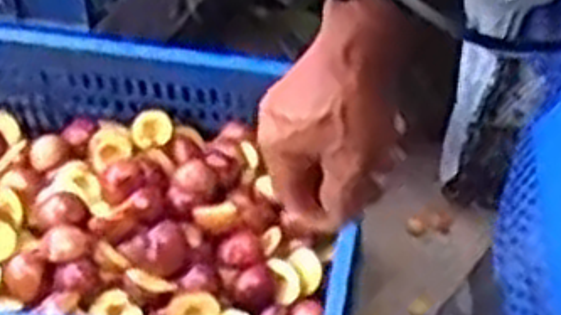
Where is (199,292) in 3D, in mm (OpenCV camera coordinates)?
(-85, 142, 1284)

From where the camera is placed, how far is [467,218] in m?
1.604

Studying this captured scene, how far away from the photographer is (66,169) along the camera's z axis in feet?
4.595

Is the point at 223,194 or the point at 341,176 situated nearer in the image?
the point at 341,176

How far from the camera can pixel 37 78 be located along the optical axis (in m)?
1.478

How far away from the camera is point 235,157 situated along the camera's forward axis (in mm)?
1405

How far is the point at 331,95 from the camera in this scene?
2.173ft

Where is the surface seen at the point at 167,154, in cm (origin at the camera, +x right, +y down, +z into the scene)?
(-13.1, -0.4, 142.1)

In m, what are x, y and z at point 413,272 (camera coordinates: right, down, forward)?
(0.176, 0.152, 1.592)

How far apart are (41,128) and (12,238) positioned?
19.9cm

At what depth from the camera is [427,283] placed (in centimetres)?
159.9

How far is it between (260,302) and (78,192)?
25.2cm

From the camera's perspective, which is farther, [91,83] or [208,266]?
[91,83]

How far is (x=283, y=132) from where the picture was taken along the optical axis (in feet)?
2.262

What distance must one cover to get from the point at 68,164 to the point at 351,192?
76.0 cm

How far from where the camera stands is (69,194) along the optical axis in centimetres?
137.1

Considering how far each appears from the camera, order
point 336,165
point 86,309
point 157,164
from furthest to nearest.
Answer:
point 157,164
point 86,309
point 336,165

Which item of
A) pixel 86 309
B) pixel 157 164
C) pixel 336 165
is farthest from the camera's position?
pixel 157 164

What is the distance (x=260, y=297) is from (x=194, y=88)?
290 millimetres

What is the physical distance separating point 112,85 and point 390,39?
0.857m

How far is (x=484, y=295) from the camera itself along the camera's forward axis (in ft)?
2.350

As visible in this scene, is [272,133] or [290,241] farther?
[290,241]

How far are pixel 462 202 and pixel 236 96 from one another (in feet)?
1.164
